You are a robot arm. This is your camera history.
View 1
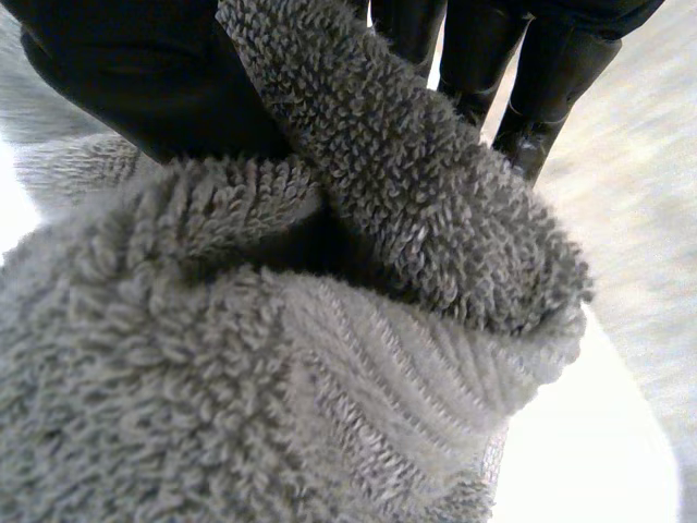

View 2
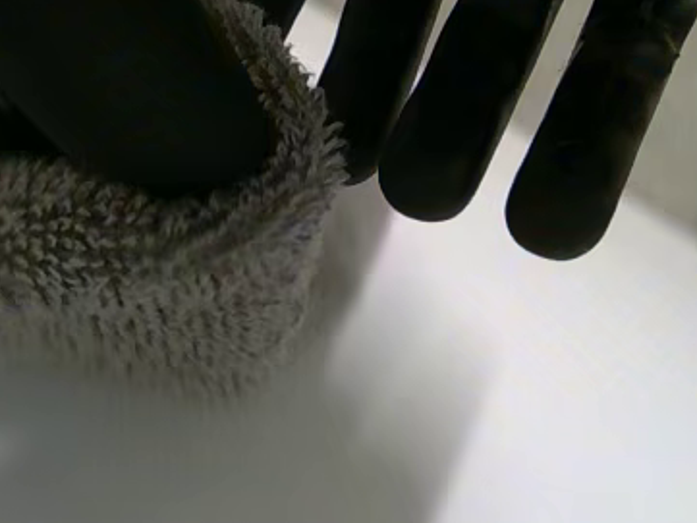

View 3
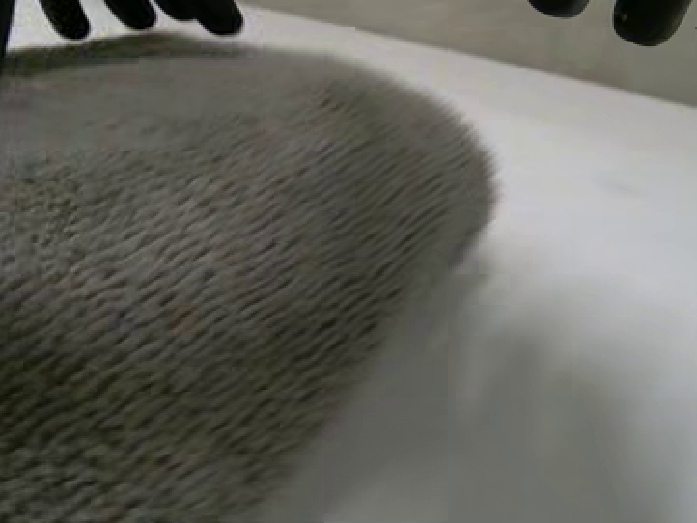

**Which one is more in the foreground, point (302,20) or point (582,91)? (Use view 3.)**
Point (582,91).

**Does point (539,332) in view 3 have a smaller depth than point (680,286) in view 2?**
Yes.

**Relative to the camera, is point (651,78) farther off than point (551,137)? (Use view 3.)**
Yes.

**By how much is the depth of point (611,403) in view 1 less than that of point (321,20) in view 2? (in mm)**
101mm.

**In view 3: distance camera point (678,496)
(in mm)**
Around 251mm.

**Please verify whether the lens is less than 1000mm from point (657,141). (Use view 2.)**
Yes.

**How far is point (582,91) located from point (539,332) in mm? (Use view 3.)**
Around 340mm.

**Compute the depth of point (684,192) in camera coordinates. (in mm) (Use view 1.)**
Around 528mm.

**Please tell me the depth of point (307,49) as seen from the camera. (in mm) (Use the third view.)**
Around 640mm.

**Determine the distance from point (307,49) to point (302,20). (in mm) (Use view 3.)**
Around 105mm.

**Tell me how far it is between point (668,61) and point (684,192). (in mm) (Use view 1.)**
Around 159mm.

